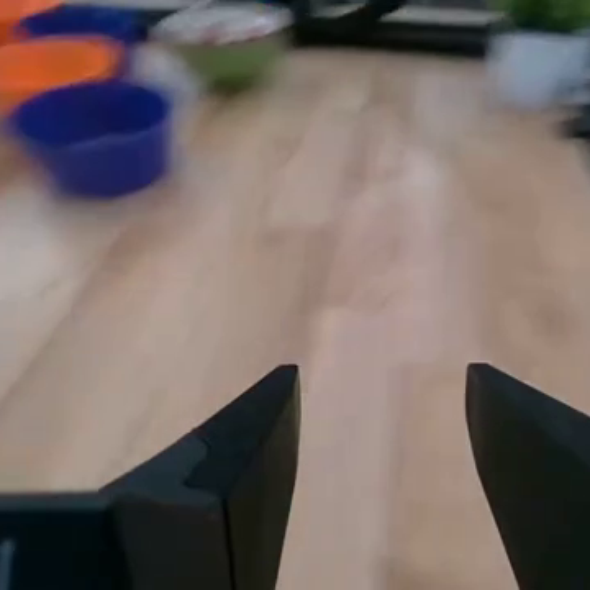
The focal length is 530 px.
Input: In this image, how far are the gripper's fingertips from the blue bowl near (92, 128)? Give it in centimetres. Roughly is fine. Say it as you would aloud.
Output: forty-two centimetres
